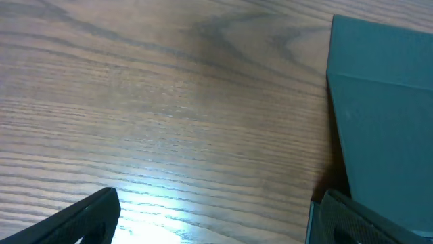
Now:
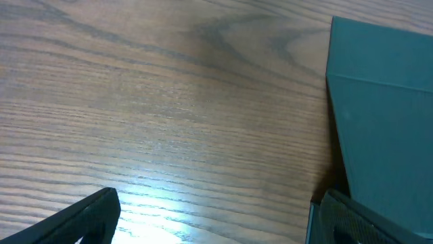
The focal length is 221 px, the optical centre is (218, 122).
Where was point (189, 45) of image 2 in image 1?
[189, 43]
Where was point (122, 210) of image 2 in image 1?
[123, 209]
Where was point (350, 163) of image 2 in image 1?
[350, 162]
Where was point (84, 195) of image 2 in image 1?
[84, 193]
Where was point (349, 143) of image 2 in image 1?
[349, 141]
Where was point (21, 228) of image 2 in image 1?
[22, 226]
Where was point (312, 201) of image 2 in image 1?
[312, 200]
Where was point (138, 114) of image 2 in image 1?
[138, 112]
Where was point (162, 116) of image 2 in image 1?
[162, 114]
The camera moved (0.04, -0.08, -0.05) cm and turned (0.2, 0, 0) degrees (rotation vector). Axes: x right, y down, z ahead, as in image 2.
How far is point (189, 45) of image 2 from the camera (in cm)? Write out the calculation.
Match in image 1: (189, 43)
Lens distortion: small
Without the rotation = (189, 43) rotated by (-0.2, 0, 0) degrees = (189, 44)
Parallax in y = 44 - 45 = -1 px, too small to triangulate
Estimated depth ≈ 26.6 cm
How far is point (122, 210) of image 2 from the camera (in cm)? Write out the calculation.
Match in image 1: (123, 209)
Lens distortion: small
Without the rotation = (123, 209) rotated by (-0.2, 0, 0) degrees = (123, 210)
Parallax in x = 123 - 122 = 1 px, too small to triangulate
Estimated depth ≈ 25.3 cm
